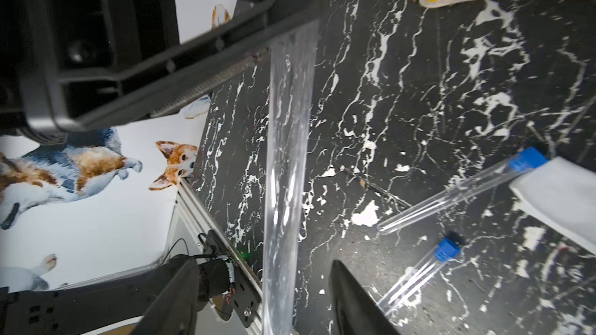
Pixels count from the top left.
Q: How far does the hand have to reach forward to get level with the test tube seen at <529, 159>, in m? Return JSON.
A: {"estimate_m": 0.112}
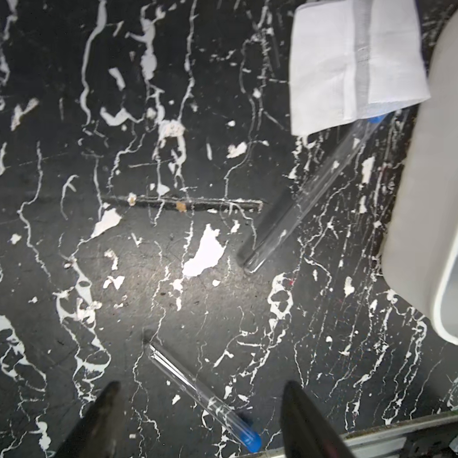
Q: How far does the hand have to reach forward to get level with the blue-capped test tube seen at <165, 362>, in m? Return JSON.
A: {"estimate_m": 0.112}
